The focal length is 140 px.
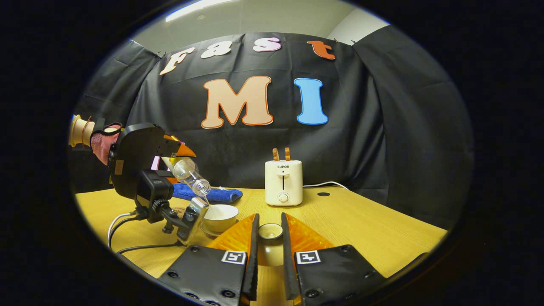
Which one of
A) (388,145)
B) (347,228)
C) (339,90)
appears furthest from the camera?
(339,90)

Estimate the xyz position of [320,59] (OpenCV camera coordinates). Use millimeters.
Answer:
(328, -756, 666)

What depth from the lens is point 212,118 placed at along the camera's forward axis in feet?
2.255

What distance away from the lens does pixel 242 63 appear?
2.259 feet

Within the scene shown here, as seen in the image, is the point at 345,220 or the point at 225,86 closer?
the point at 345,220

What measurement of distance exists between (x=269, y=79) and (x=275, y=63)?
16.9cm

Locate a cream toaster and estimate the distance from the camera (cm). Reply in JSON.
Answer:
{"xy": [283, 182], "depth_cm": 42.5}

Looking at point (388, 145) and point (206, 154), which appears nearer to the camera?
point (388, 145)

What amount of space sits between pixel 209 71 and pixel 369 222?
1153mm

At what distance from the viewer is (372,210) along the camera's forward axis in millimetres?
293

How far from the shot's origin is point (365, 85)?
23.04 inches

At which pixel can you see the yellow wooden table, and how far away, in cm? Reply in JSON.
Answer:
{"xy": [361, 229], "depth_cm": 21.1}

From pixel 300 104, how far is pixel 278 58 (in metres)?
0.436

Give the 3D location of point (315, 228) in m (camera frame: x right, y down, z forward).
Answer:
(0.097, 0.188, 0.263)

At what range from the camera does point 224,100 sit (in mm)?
680

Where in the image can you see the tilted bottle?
[191,174]

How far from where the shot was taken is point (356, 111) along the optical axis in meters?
0.602

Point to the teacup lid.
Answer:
[270, 231]

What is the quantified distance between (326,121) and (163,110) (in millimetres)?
1101

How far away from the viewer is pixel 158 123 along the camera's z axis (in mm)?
710

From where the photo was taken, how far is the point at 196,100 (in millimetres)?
685
